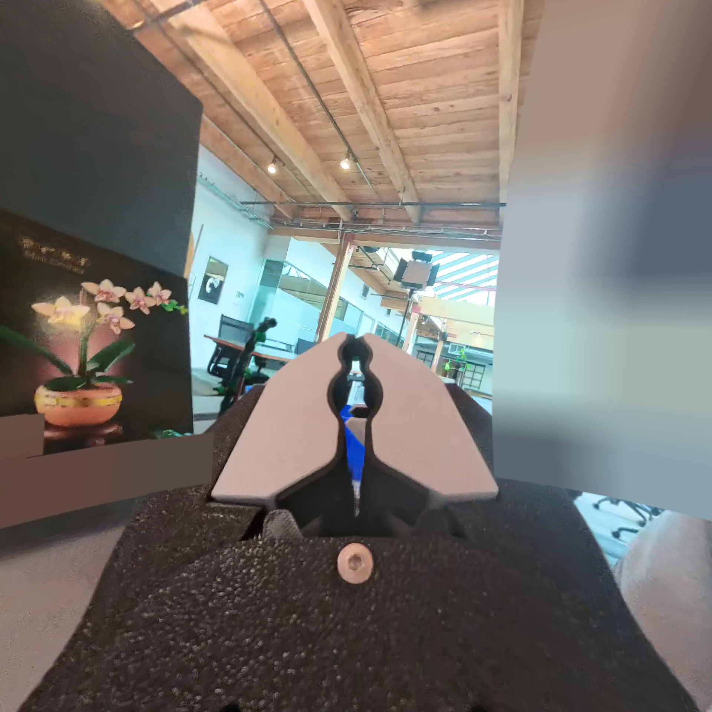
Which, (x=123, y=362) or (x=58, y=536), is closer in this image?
(x=58, y=536)

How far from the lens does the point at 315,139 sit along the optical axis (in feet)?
12.450

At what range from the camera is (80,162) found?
0.369 m

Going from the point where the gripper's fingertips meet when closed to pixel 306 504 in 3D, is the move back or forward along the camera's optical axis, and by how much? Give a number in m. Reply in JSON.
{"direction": "back", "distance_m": 0.076}

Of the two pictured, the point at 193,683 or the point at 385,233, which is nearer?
the point at 193,683

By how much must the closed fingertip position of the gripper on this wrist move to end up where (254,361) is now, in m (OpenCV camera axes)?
(-0.891, 0.060, 2.491)

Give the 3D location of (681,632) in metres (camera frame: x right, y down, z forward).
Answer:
(0.218, 0.186, 0.200)

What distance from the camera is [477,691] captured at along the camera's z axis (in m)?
0.038

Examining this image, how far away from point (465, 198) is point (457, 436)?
15.718 feet

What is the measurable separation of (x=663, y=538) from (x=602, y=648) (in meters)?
0.309

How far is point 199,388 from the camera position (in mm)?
3840

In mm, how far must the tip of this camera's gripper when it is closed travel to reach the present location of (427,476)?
86

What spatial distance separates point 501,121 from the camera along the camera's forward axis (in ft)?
8.281

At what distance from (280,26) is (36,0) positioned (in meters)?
3.250

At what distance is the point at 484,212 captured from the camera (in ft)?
13.681

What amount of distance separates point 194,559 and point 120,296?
1.256ft

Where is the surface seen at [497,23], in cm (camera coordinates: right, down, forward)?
(98.0, -230.6, 207.4)

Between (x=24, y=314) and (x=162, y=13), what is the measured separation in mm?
3381

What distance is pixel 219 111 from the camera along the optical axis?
3.732m

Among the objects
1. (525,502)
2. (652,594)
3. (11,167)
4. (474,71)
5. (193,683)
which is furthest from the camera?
(474,71)

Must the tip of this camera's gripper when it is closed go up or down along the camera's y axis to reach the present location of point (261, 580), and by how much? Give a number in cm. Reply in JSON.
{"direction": "down", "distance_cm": 4.5}

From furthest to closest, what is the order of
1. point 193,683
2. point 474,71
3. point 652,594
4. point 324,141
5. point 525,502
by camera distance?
point 324,141 > point 474,71 > point 652,594 > point 525,502 > point 193,683

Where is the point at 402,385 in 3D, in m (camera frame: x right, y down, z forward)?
(0.015, 0.009, 0.094)

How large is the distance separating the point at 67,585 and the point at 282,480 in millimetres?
276

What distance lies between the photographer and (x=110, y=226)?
39.4cm

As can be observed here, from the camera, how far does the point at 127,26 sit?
2.887 meters
